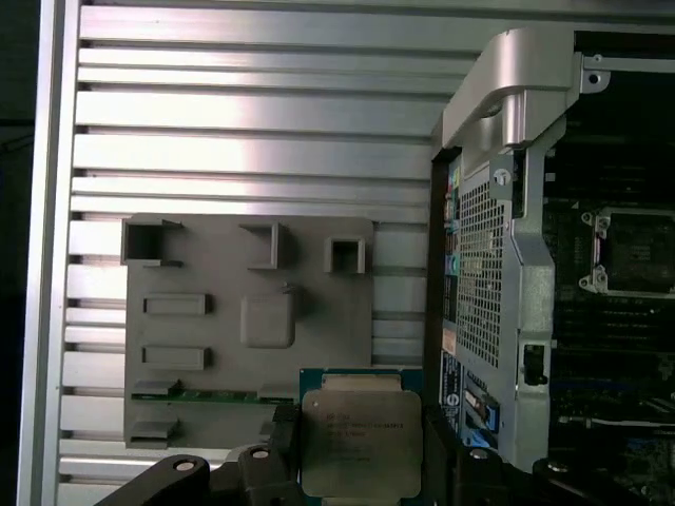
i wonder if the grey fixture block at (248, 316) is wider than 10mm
yes
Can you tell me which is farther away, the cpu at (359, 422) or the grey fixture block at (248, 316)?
the grey fixture block
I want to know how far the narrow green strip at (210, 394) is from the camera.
~360mm
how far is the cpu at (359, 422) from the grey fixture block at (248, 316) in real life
~103mm
